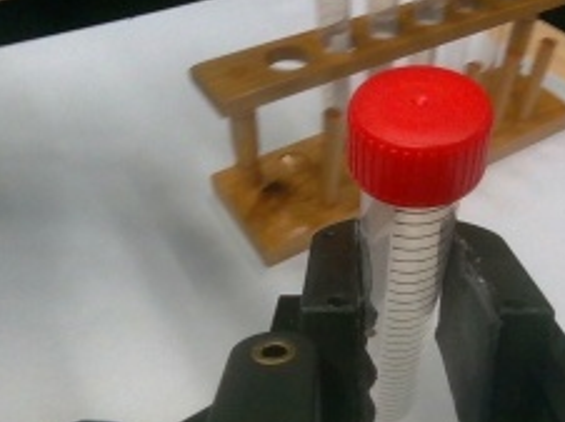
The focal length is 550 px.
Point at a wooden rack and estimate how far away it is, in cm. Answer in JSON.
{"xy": [288, 193], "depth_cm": 30.1}
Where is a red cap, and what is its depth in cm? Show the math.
Position in the image: (418, 111)
Opposite edges: (420, 66), (420, 206)
Span in the image = 206 - 66 = 140 px
True span: about 1.8 cm
Distance from the camera = focal length * true span / span in the image = 550 * 1.8 / 140 = 7.1 cm
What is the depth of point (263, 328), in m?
0.26
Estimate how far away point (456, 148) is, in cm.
6.2
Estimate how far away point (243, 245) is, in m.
0.30
